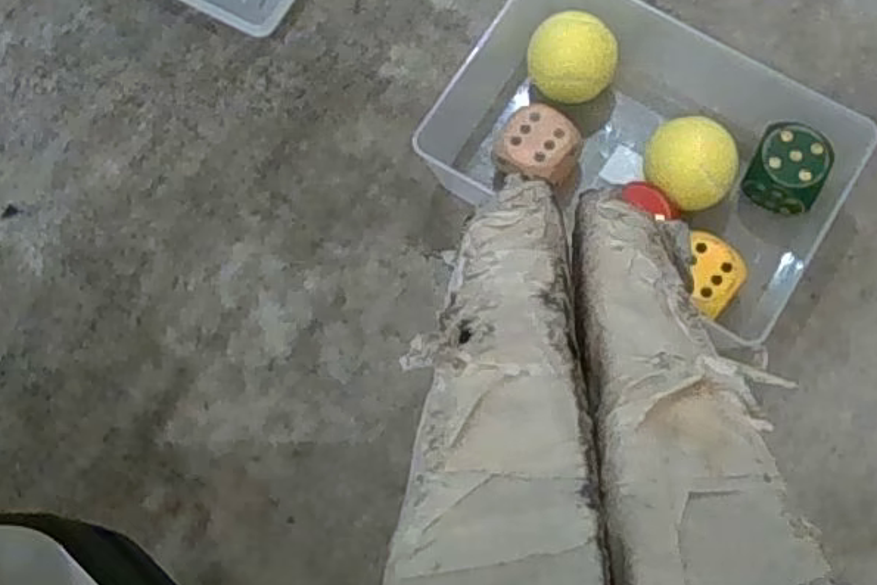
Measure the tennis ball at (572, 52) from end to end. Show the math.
Actual size ~ 6.4 cm
Edge pixels: (572, 11), (572, 103)
Size in the image = 103 - 11 = 92 px
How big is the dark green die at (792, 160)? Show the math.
Actual size ~ 6.0 cm
Edge pixels: (770, 209), (808, 128)
Size in the image = sqrt((808 - 770)**2 + (209 - 128)**2) = 89 px
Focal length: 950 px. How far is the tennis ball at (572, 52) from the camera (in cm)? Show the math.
Distance = focal length * actual size / size in the image = 950 * 6.4 / 92 = 66.1 cm
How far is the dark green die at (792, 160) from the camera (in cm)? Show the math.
Distance = focal length * actual size / size in the image = 950 * 6.0 / 89 = 64.0 cm
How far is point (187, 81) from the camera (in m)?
0.73
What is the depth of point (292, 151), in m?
0.71
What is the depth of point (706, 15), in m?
0.72
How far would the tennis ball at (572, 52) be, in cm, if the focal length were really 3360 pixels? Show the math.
Distance = focal length * actual size / size in the image = 3360 * 6.4 / 92 = 233.7 cm
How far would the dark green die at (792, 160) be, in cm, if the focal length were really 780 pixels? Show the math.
Distance = focal length * actual size / size in the image = 780 * 6.0 / 89 = 52.6 cm
